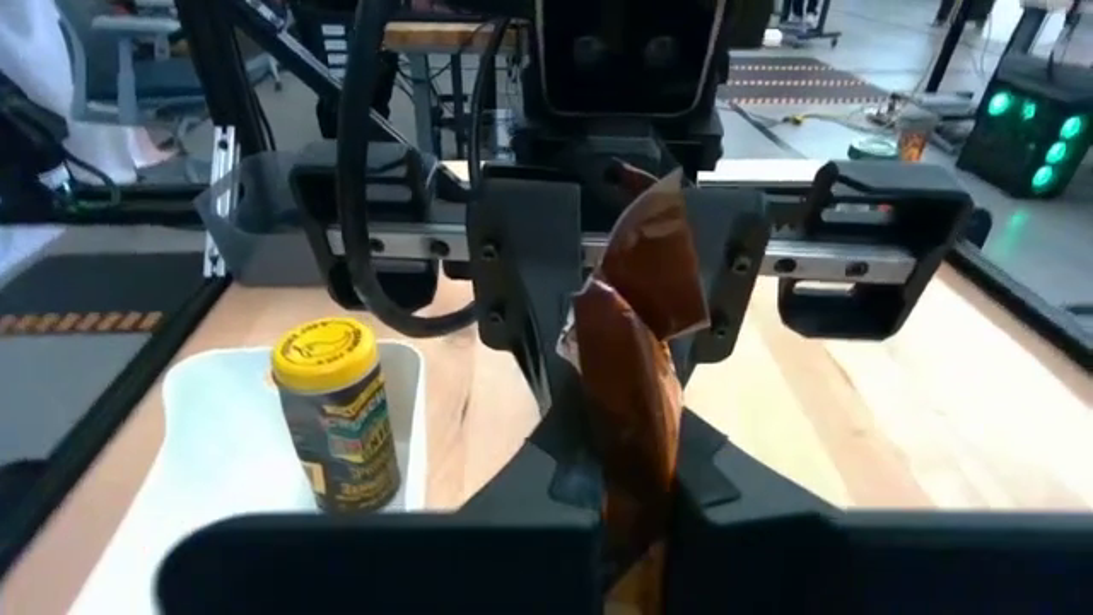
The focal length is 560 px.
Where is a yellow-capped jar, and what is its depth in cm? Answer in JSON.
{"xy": [328, 376], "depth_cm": 25.9}
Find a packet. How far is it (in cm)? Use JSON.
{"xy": [639, 301], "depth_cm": 8.8}
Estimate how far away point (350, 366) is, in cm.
26.4
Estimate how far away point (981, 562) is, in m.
0.04
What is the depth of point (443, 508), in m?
0.34
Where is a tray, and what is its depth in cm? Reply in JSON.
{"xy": [226, 472], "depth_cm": 33.7}
